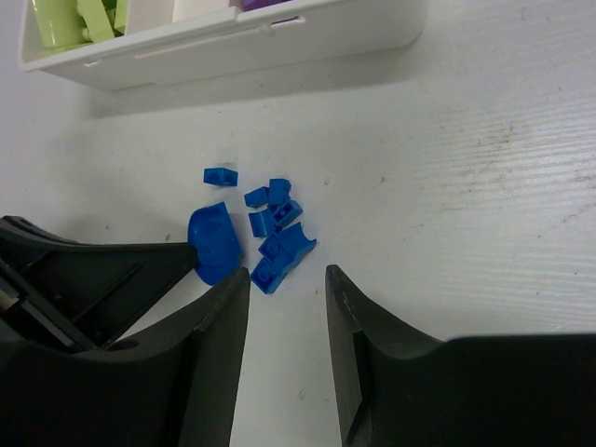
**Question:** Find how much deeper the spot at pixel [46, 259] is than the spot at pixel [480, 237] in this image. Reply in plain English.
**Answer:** Looks like 0.028 m.

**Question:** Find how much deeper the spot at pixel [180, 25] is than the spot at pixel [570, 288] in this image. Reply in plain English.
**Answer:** Looks like 0.031 m.

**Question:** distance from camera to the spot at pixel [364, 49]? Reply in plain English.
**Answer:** Somewhere near 0.201 m.

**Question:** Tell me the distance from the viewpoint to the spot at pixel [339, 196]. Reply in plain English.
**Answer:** 0.211 m, roughly.

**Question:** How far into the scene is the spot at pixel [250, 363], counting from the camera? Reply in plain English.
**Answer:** It's about 0.230 m away.

